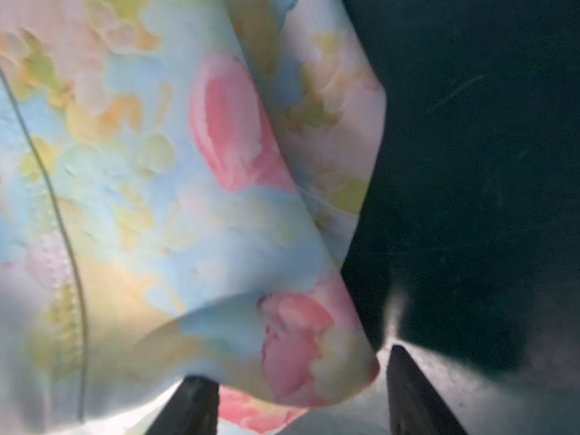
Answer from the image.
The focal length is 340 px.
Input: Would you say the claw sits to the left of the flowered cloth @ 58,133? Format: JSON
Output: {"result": false}
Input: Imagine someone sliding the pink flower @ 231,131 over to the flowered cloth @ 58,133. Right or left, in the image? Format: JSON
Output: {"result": "left"}
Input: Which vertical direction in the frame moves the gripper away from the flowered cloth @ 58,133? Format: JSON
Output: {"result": "down"}
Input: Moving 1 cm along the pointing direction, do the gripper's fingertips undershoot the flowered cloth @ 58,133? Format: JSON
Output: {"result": true}
